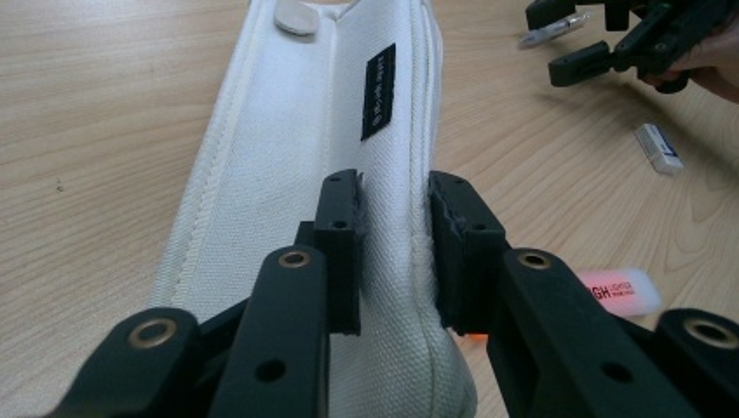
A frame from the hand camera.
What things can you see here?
A white fabric case, black gripper jaws, a pink highlighter-like item, a small eraser-like block, a clear pen-like item and part of a hand on a wooden surface.
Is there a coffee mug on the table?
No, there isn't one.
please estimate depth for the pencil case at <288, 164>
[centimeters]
18.6
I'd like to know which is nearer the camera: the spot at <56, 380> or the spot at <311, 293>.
spot at <311, 293>
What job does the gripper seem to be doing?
Holding a fabric case, perhaps to pack stationery
